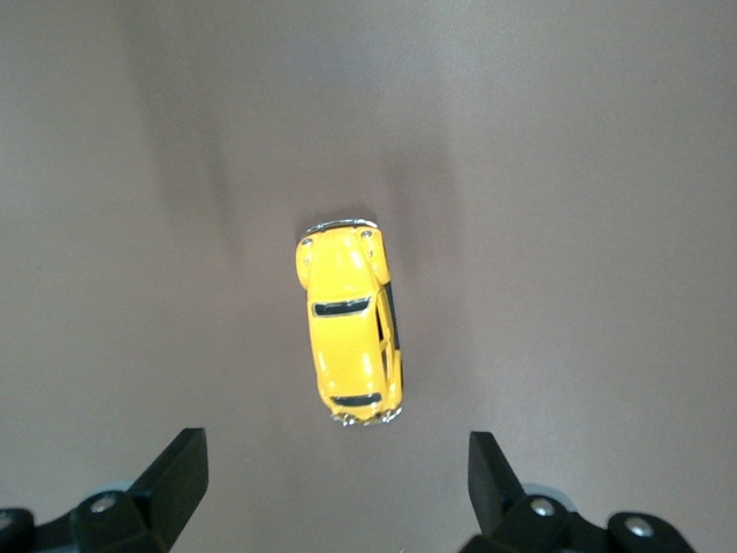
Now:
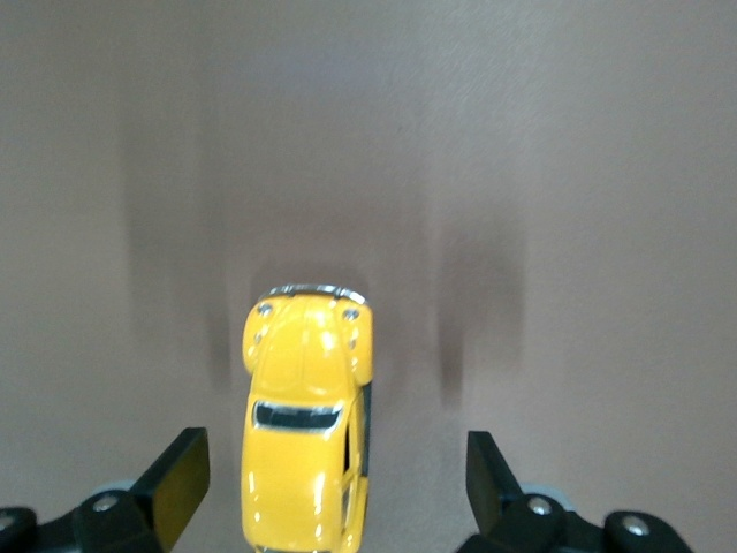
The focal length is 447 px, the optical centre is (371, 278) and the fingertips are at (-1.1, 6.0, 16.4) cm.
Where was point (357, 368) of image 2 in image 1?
[378, 271]
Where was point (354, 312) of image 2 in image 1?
[368, 233]
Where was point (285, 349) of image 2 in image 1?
[326, 265]
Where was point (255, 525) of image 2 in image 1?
[329, 389]
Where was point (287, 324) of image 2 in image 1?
[324, 249]
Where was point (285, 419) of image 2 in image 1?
[334, 310]
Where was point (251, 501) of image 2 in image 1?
[324, 376]
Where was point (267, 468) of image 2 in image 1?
[329, 344]
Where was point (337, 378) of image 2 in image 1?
[364, 278]
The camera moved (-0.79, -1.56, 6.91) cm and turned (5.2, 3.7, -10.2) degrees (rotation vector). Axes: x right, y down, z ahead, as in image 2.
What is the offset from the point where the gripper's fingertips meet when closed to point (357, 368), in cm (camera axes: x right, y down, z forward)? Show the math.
Same point in image 1: (378, 271)
Lens distortion: small
With the camera's turn undone = (378, 271) rotated by (-5.2, -3.7, 10.2) degrees = (347, 310)
Parallax in y = 310 − 368 = -58 px
Pixels from centre = 310 − 278 = 32 px
Depth = (focal length × move down − pixels from centre × move ahead) ÷ parallax = (447 × (-1.56) − 32 × 6.91) ÷ (-58) = (-697.32 − 221.12) ÷ (-58) = -918.44 ÷ (-58) = 15.8 cm
Right of the camera = (x − centre x) × depth ÷ focal length = (357 − 371) × 15.8 ÷ 447 = -0.5 cm
Down from the camera = (y − centre y) × depth ÷ focal length = (368 − 278) × 15.8 ÷ 447 = 3.2 cm
Offset = (right, down, depth) − fingertips = (-0.5, 3.2, 15.8) − (-1.1, 6.0, 16.4) = (0.6, -2.8, -0.6) cm
Is that point where the fingertips would close? no
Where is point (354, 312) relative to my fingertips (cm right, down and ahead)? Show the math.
Same point in image 1: (368, 233)
Lens distortion: small
With the camera's turn undone = (368, 233) rotated by (-5.2, -3.7, 10.2) degrees = (344, 271)
Parallax in y = 271 − 312 = -41 px
Pixels from centre = 271 − 278 = -7 px
Depth = (focal length × move down − pixels from centre × move ahead) ÷ parallax = (447 × (-1.56) − (-7) × 6.91) ÷ (-41) = (-697.32 − (-48.37)) ÷ (-41) = -648.95 ÷ (-41) = 15.8 cm
Right of the camera = (x − centre x) × depth ÷ focal length = (354 − 371) × 15.8 ÷ 447 = -0.6 cm
Down from the camera = (y − centre y) × depth ÷ focal length = (312 − 278) × 15.8 ÷ 447 = 1.2 cm
Offset = (right, down, depth) − fingertips = (-0.6, 1.2, 15.8) − (-1.1, 6.0, 16.4) = (0.5, -4.8, -0.6) cm
Is that point where the fingertips would close? no
